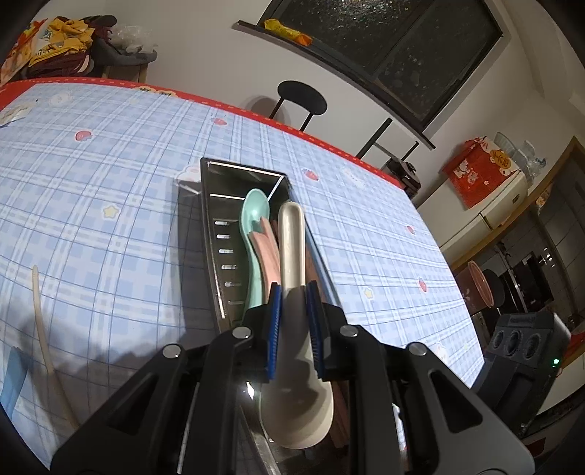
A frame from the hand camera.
Quick one: the cream spoon near <291, 241> or the mint spoon near <254, 216>, which is farther out from the camera?
Answer: the mint spoon
The surface at <213, 215> is how far from the camera in centimeters? A rough figure will do. Don't use digits.
Answer: twenty-one centimetres
If you measured straight from the cream spoon near <291, 241> to the surface at <477, 254> with a ruler, what would you get in centimeters? A rough figure will do. Don't use digits.
Answer: two hundred thirty centimetres
Can you tell how far the surface at <328, 390> is from the camera in centimeters? A rough figure will do. Don't use digits.
Answer: nine centimetres
Which is at less depth: the surface at <477, 254> or the surface at <267, 106>?
Answer: the surface at <267, 106>
What is the direct line distance between the mint spoon near <254, 216> and the surface at <328, 390> in centimeters? A rough figure will do. Don't use digits.
Answer: seventeen centimetres
What's the range from the camera to the surface at <158, 344> in centimeters? A rough figure will do. Don't use digits.
Answer: twelve centimetres
Of the surface at <277, 137> and the surface at <274, 421>, which has the smaller depth?
Answer: the surface at <274, 421>
